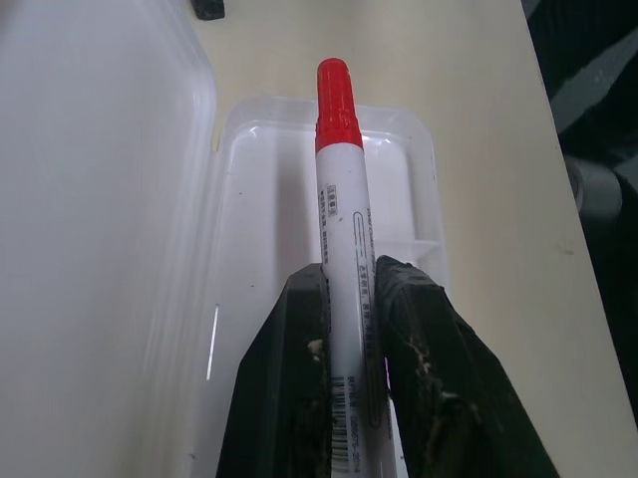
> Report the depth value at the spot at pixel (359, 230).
9.4 cm
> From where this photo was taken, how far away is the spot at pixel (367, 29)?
20.6 cm
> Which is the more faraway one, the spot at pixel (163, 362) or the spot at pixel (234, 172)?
the spot at pixel (234, 172)
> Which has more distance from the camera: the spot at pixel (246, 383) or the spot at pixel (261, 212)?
the spot at pixel (261, 212)
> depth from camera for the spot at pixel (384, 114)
18.5 cm
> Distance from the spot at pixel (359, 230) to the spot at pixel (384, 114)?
11.0 cm
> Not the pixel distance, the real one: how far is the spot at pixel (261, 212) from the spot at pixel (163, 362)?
6.6 cm
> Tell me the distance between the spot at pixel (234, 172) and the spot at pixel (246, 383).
11.6 cm
